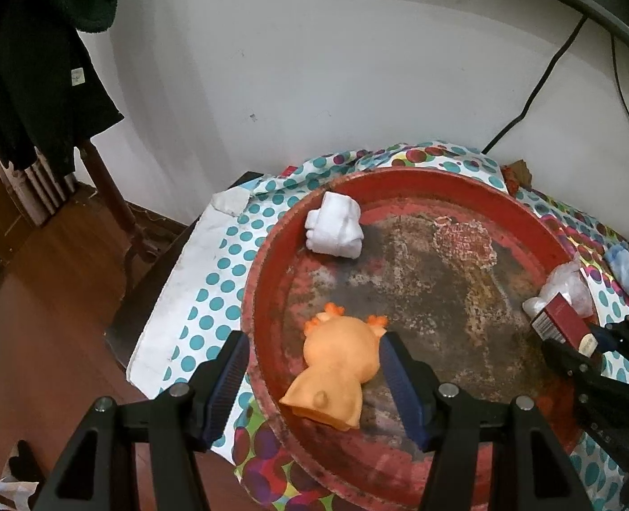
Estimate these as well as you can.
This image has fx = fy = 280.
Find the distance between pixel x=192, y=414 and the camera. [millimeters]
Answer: 65 mm.
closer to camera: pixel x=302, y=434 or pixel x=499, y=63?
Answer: Pixel x=302, y=434.
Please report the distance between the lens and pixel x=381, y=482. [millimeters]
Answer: 131 mm.
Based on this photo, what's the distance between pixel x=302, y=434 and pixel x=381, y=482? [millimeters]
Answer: 65 mm.
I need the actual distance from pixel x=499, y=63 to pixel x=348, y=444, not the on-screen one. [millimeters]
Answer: 463 mm.
